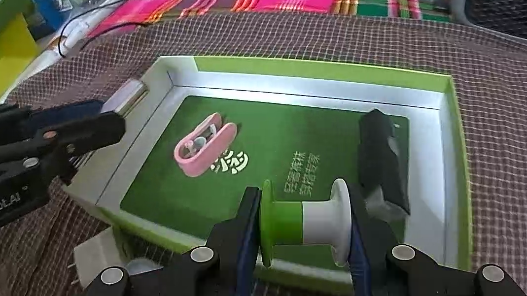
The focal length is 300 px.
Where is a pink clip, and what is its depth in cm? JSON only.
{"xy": [208, 141], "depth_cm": 20.9}
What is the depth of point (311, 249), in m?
0.157
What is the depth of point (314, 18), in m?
0.314
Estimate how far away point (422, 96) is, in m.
0.208
